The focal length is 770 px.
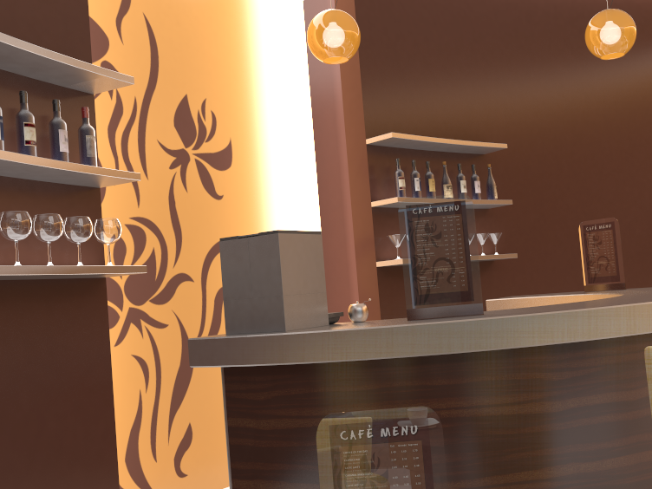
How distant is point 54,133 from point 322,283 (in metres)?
1.38

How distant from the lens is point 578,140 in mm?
6727

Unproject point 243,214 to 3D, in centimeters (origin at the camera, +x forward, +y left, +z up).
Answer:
(548, 58, 21)

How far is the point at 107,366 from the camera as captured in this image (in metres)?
3.60

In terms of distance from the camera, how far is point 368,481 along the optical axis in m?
1.26

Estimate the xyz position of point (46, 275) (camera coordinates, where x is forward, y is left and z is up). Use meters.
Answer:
(3.04, 1.08, -0.12)

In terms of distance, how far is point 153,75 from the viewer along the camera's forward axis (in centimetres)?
500

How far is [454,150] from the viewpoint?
5.92m

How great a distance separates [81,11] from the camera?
3.69 meters

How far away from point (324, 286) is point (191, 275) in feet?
8.04

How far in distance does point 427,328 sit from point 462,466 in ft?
1.45

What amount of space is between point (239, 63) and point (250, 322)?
3364mm

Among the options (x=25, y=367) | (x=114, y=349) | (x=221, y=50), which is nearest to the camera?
(x=25, y=367)

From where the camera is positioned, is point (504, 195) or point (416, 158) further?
point (504, 195)

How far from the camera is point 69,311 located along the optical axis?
11.3 ft

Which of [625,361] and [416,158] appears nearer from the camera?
[625,361]

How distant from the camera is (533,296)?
4383mm

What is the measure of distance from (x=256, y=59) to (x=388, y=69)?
3.24 ft

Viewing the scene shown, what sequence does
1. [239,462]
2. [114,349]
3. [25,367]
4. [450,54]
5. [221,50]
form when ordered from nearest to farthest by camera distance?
[239,462] → [25,367] → [114,349] → [221,50] → [450,54]

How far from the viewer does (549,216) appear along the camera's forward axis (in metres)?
6.50

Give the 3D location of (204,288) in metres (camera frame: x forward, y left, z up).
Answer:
(5.13, 0.80, -0.29)

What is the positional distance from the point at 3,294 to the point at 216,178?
7.67 feet

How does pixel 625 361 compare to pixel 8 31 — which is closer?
pixel 625 361
